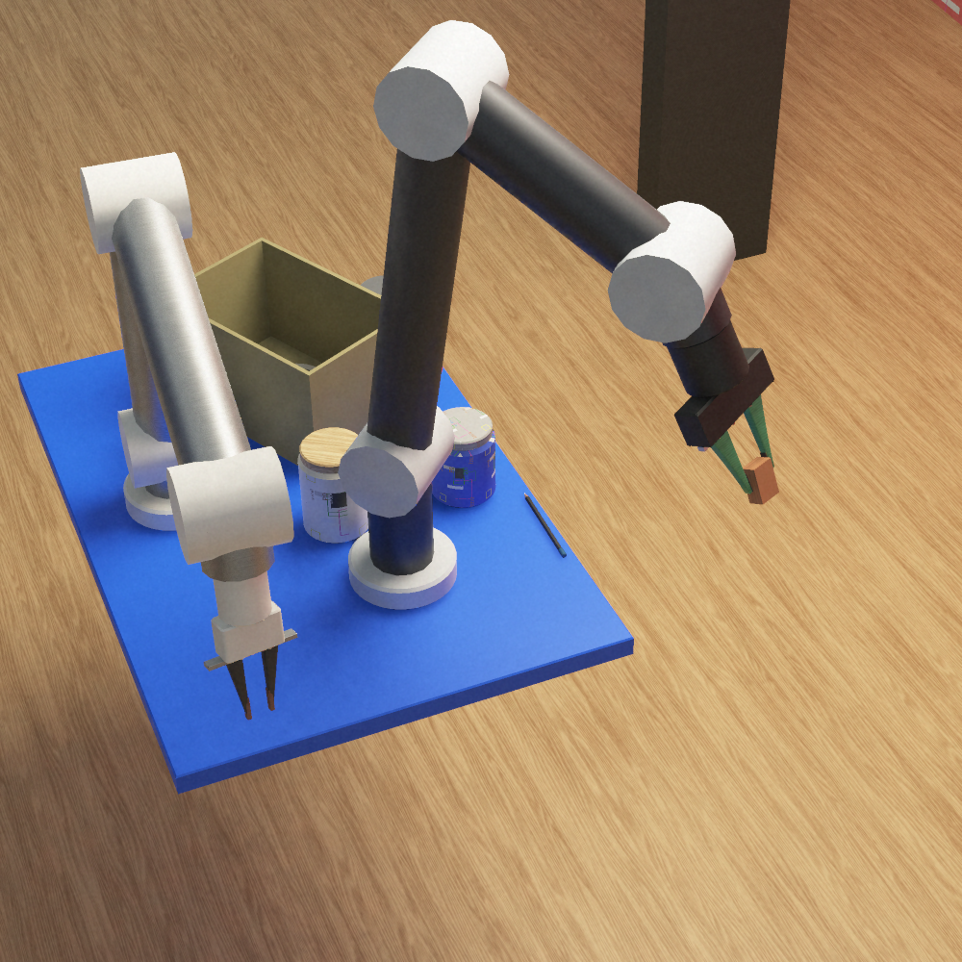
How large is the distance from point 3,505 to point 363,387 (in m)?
1.37

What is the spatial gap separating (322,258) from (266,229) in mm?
193

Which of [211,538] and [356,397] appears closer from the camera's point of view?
[211,538]

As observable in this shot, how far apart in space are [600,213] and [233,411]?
443 mm

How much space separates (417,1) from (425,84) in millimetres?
3711

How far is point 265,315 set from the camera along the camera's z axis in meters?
2.81

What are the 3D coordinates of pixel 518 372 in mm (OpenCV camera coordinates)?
(81, -230, 4016)

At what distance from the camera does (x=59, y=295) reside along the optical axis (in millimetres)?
4272

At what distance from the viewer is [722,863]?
296.9 centimetres

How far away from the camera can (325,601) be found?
93.77 inches

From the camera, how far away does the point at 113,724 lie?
3.22 metres

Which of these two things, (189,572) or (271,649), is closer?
(271,649)

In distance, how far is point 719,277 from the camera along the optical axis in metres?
1.96

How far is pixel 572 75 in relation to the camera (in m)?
5.09

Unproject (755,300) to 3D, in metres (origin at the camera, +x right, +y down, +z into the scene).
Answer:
(0.614, -0.404, 4.222)

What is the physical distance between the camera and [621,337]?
13.502ft
